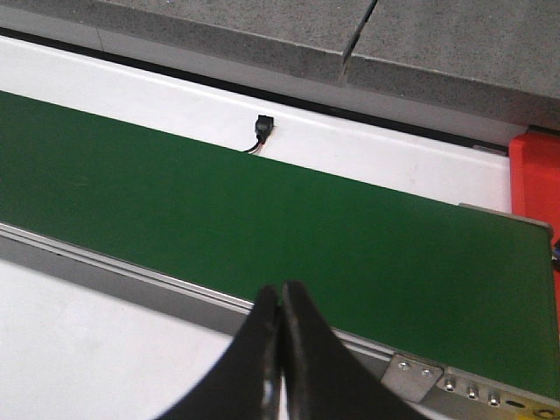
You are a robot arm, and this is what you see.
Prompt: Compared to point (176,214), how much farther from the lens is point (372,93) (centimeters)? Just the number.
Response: 15.9

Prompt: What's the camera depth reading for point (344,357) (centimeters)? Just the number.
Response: 7.7

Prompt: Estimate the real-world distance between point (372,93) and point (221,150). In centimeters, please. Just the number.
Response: 21.8

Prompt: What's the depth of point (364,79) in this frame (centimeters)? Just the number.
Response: 50.5

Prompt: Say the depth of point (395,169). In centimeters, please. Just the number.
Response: 50.5

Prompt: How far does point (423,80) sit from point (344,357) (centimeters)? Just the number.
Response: 46.0

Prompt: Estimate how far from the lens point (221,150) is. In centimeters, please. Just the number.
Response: 42.0

